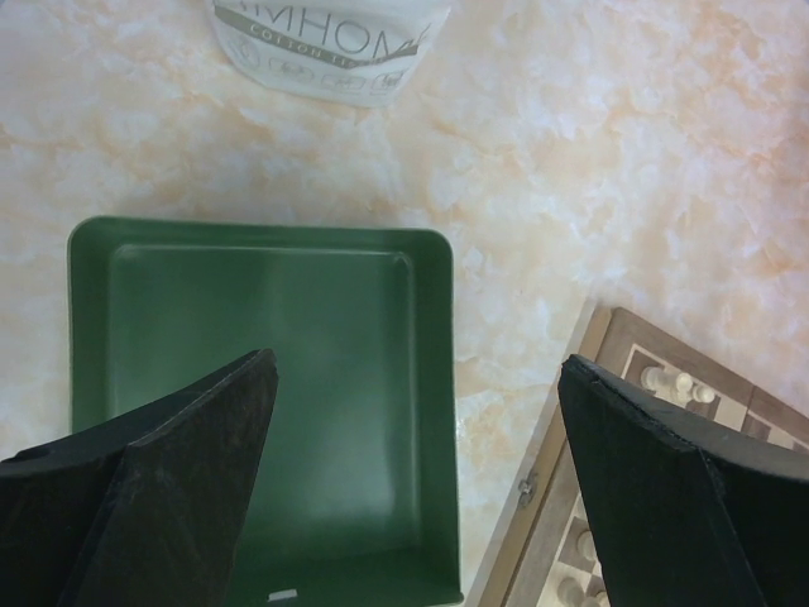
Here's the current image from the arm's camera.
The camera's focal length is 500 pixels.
**Question:** How far ahead of your fingertips is the dark green shallow plastic box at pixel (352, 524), counting only the way the gripper faces? Report lengths in centimetres. A rough figure will do.
**Answer:** 1

**Question:** The dark green shallow plastic box left of the gripper?
**Answer:** Yes

